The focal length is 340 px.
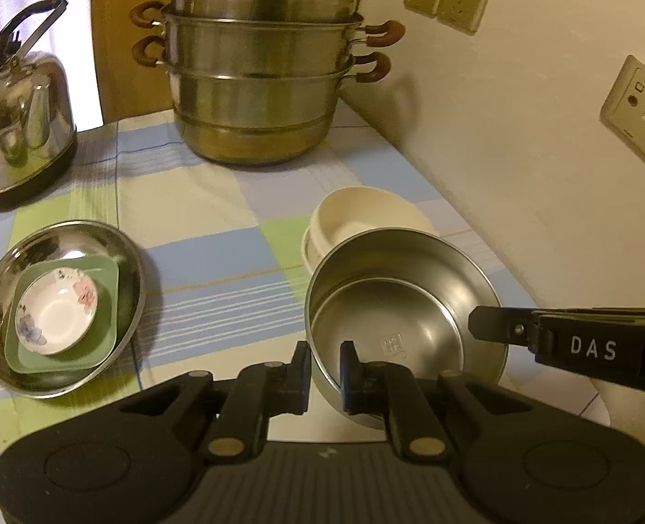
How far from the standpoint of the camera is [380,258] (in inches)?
7.92

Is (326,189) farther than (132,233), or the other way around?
(326,189)

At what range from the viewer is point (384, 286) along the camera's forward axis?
21.1cm

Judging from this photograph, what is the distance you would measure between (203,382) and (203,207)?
35.7cm

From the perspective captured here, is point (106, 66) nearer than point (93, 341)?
No

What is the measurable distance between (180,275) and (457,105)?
0.44m

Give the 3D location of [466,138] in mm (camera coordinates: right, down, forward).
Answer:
(210, -181, 448)

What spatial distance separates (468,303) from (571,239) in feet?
0.86

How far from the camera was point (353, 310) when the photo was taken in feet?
0.68

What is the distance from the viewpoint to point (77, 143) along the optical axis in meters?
0.43

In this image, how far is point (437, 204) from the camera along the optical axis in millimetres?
489

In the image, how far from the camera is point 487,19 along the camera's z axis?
338 millimetres

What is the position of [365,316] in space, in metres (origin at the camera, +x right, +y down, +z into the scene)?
(0.026, 0.033, 0.206)

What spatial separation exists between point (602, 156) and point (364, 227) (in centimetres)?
28.8

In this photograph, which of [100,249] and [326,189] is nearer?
[100,249]

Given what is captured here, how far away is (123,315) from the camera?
0.931 ft

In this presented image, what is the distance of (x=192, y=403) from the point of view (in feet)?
0.25

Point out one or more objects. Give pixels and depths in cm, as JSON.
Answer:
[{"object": "steel plate", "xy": [60, 309], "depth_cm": 27.7}, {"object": "steel bowl", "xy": [406, 305], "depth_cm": 20.9}, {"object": "table", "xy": [226, 231], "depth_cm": 38.8}]
